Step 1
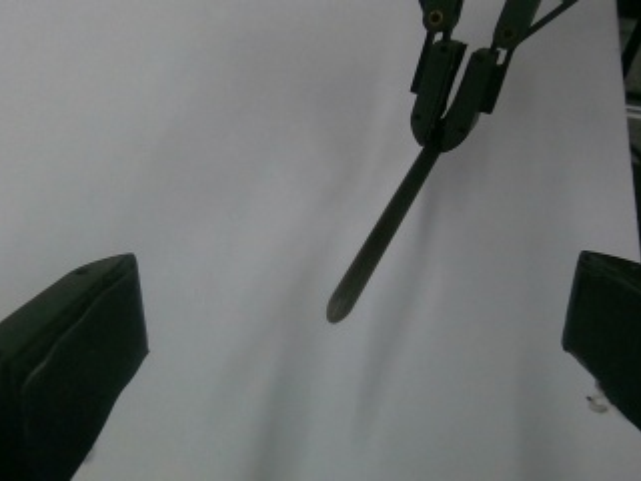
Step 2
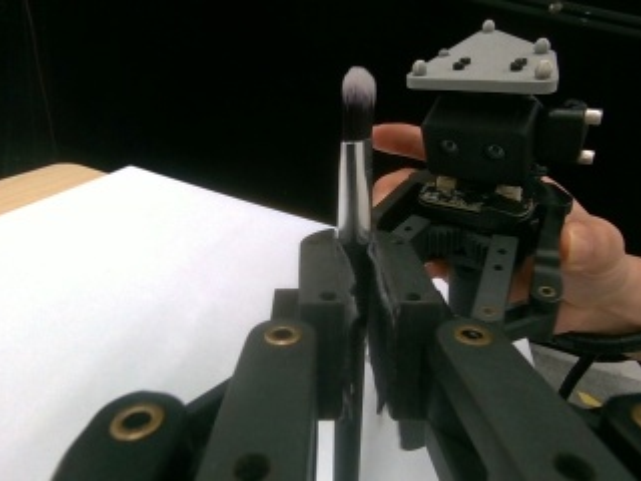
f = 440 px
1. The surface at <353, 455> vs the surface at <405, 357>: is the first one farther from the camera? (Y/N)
Y
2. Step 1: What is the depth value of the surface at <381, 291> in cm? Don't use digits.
Twenty-one centimetres
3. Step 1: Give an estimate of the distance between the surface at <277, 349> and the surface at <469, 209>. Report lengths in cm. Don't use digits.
Twelve centimetres
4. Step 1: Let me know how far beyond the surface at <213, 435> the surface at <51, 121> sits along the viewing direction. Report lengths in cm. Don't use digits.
Eight centimetres
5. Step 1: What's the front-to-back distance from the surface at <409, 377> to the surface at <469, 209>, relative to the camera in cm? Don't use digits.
Four centimetres
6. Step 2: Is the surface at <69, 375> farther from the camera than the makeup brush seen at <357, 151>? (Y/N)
Y
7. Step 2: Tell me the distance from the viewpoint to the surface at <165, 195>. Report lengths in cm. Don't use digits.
Fifty-one centimetres
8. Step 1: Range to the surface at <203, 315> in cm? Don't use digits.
Twenty centimetres
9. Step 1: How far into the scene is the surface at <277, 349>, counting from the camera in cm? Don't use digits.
Nineteen centimetres
